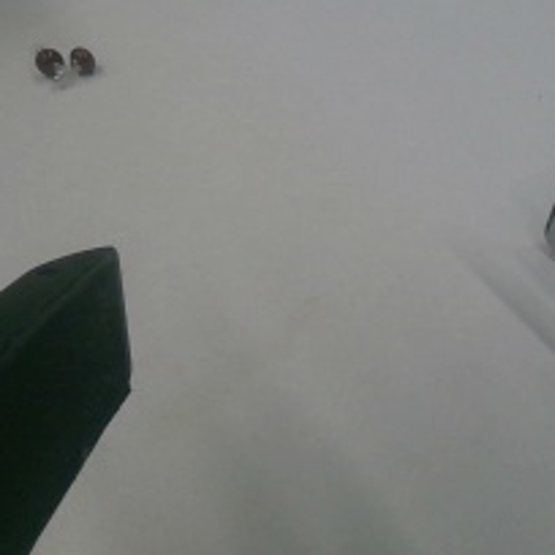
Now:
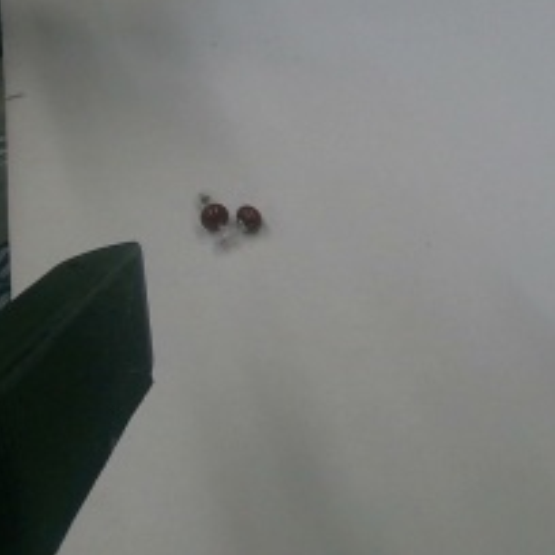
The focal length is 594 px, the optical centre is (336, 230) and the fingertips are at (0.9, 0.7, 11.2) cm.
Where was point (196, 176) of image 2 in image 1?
[30, 37]
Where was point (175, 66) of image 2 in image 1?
out of view
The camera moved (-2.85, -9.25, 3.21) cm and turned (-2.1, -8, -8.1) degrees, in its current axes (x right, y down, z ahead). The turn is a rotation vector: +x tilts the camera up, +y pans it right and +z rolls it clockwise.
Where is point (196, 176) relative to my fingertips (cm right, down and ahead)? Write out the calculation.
Same point in image 1: (30, 37)
Lens distortion: small
Without the rotation = (30, 37) rotated by (2.1, 8, 8.1) degrees = (155, -10)
Shift in y = -10 - 176 = -186 px
Pixels from centre = -10 - 230 = -240 px
Depth = (focal length * move down - pixels from centre * move ahead) / shift = (594 * (-9.25) - (-240) * 3.21) / (-186) = (-5494.5 - (-770.4)) / (-186) = -4724.1 / (-186) = 25.4 cm
Right of the camera = (x - centre x) * depth / focal length = (196 - 336) * 25.4 / 594 = -6.0 cm
Down from the camera = (y - centre y) * depth / focal length = (176 - 230) * 25.4 / 594 = -2.3 cm
Offset = (right, down, depth) - fingertips = (-6.0, -2.3, 25.4) - (0.9, 0.7, 11.2) = (-6.9, -3.0, 14.2) cm
Between the fingers? no
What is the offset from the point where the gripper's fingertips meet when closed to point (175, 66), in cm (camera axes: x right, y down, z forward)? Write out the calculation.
Same point in image 1: out of view, so can't triangulate
Depth by eye ~ 31.3 cm
Right of the camera = (x - centre x) * depth / focal length = (175 - 336) * 31.3 / 594 = -8.5 cm
Down from the camera = (y - centre y) * depth / focal length = (66 - 230) * 31.3 / 594 = -8.6 cm
Offset = (right, down, depth) - fingertips = (-8.5, -8.6, 31.3) - (0.9, 0.7, 11.2) = (-9.4, -9.3, 20.1) cm
Between the fingers? no
